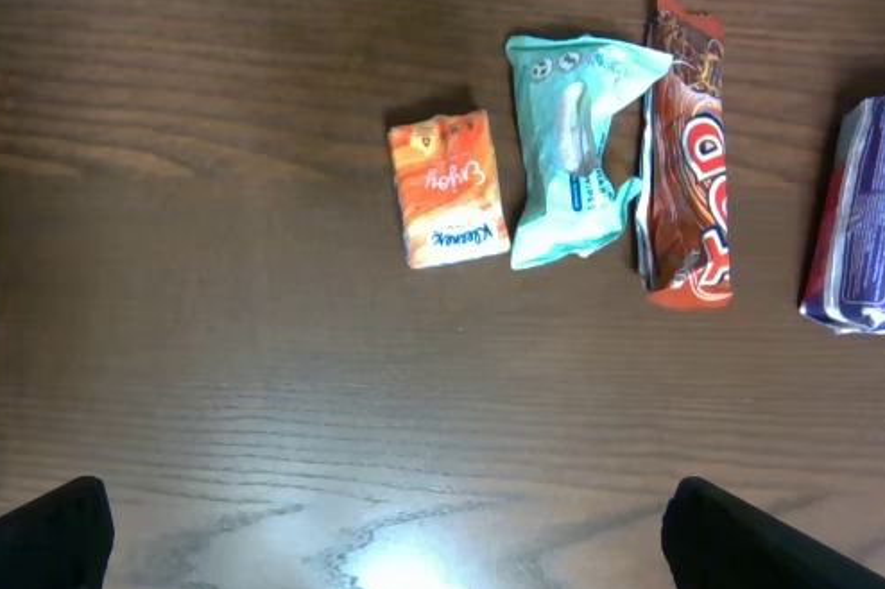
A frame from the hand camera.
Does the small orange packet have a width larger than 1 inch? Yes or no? Yes
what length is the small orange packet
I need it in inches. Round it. 3 inches
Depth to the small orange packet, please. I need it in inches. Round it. 12 inches
